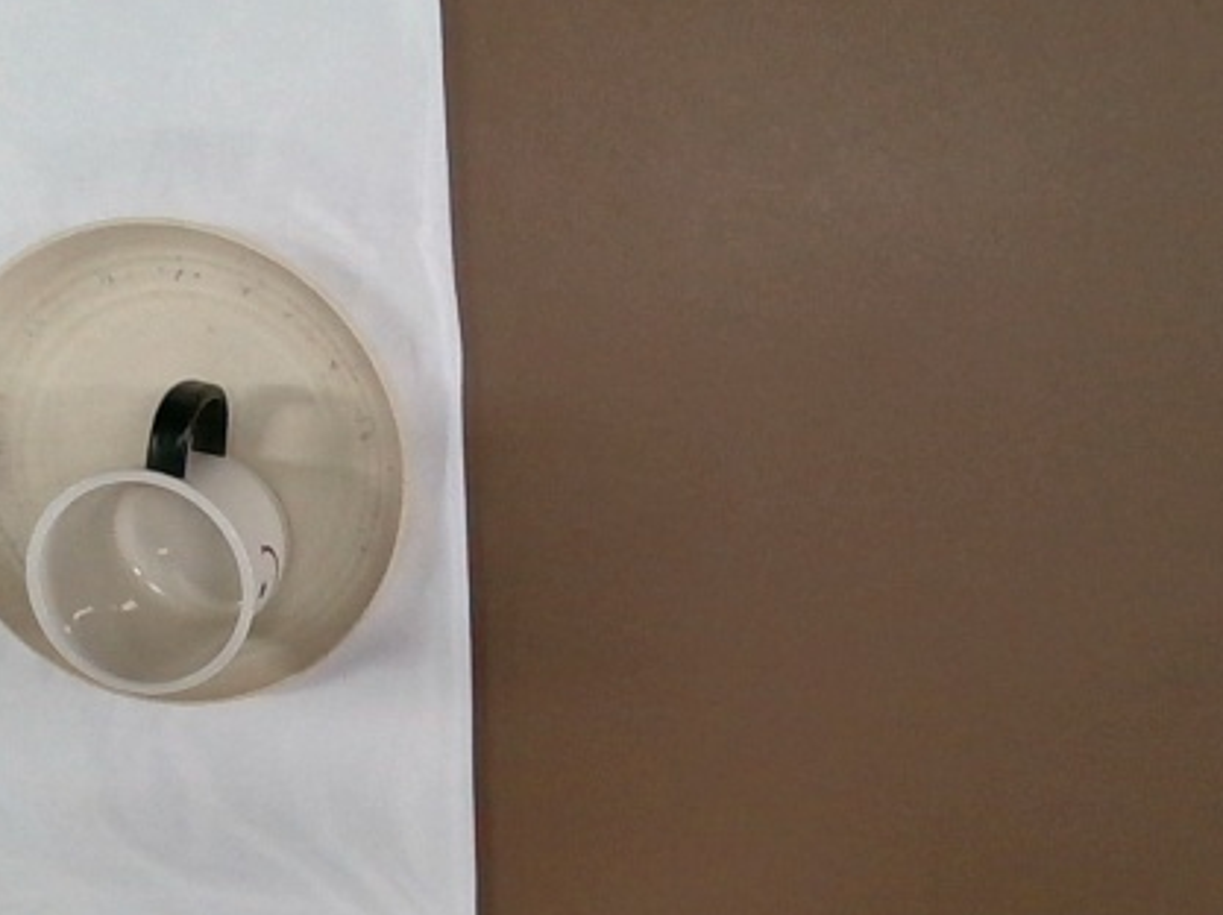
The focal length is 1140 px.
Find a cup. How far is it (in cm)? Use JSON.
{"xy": [159, 558], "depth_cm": 55.1}
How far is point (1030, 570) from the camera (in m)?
0.54
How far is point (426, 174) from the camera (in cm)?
50.3
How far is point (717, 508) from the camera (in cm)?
54.0
